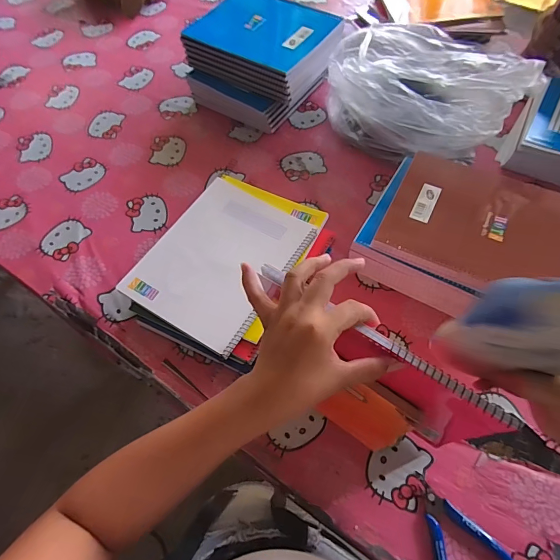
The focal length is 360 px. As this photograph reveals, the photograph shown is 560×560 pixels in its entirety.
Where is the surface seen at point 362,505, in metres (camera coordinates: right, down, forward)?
(0.099, 0.270, 0.413)

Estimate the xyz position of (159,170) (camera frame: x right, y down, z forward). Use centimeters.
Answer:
(-23.4, -21.1, 71.9)

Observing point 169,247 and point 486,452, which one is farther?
point 169,247

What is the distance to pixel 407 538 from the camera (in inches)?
15.57

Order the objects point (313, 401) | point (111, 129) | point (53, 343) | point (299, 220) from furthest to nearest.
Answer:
point (53, 343), point (111, 129), point (299, 220), point (313, 401)

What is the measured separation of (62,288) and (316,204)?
443 millimetres

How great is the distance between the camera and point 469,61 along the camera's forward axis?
0.658 metres

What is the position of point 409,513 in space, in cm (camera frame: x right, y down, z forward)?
(15.3, 27.6, 40.7)

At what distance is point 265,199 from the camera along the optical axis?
61.9 cm

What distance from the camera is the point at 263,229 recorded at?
57.5 centimetres

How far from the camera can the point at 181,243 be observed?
554 millimetres

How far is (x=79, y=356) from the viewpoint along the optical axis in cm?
153.5

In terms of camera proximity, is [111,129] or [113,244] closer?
[113,244]

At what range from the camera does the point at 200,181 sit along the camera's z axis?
2.282 ft

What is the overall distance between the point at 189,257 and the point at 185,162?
0.274 meters

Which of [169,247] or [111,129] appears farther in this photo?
[111,129]

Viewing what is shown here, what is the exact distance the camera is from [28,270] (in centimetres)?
61.6

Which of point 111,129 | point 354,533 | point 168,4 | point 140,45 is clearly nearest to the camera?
point 354,533

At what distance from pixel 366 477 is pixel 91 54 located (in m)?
1.099

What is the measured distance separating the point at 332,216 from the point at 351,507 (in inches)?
17.07

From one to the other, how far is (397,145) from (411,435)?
0.479 metres

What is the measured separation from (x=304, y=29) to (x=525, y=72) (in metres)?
0.392

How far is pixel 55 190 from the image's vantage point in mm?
701
